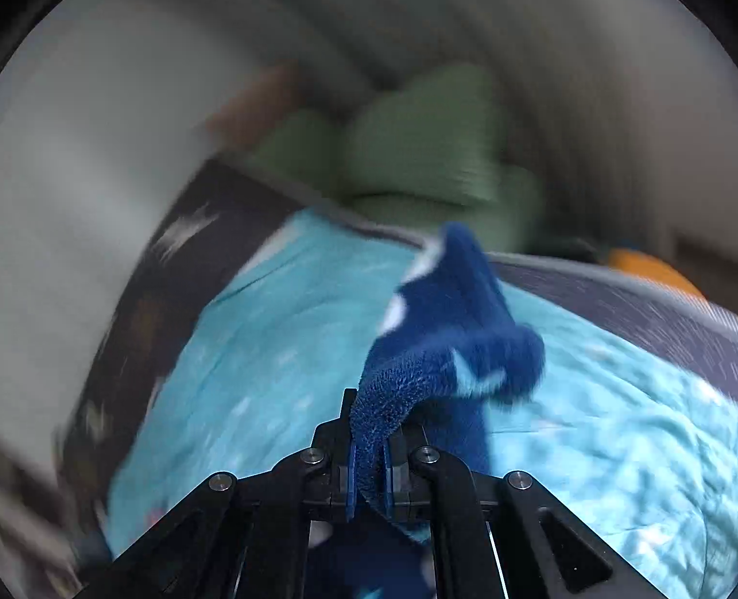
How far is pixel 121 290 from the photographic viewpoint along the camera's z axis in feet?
3.053

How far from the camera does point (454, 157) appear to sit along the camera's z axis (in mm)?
532

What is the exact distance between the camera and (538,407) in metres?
0.196

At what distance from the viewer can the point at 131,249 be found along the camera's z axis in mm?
920

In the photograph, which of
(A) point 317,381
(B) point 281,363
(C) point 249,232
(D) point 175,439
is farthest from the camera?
(C) point 249,232

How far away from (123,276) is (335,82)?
1.101 m

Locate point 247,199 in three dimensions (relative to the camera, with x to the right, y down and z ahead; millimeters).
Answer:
(-381, -320, 854)

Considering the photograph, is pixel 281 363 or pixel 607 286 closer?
pixel 607 286

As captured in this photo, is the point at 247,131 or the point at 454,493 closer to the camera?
the point at 454,493

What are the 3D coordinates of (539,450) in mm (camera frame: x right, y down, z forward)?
(124, 108, 173)

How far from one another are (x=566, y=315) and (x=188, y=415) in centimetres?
83.6

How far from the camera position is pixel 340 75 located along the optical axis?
2.637 feet

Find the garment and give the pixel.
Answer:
[445,339]

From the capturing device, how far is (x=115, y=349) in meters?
0.858

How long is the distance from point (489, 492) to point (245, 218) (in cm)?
92.6

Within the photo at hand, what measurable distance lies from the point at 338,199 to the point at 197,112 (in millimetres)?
736

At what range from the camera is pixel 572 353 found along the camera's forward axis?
20.8cm

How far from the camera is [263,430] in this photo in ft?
1.230
